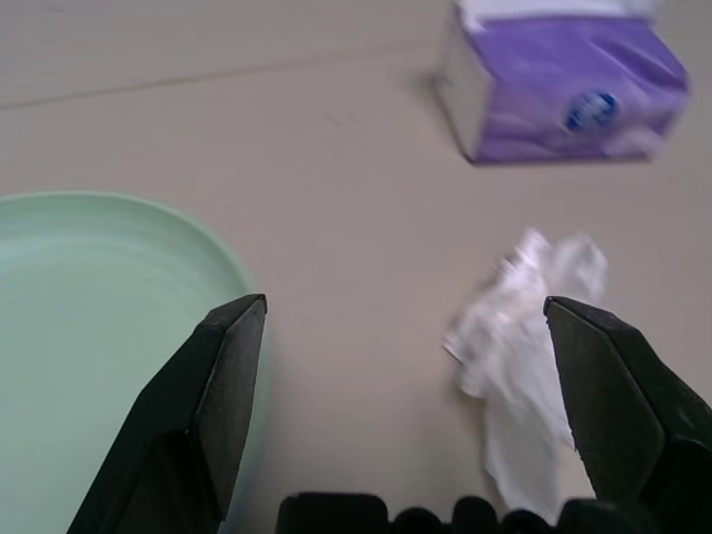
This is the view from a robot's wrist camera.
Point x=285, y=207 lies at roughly 10in from the camera.
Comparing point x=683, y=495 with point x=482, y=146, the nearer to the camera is point x=683, y=495.
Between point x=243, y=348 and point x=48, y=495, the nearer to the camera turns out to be point x=243, y=348.
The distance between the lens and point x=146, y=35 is 16in.
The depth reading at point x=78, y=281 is 8in.
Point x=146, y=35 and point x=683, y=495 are 18in apart.
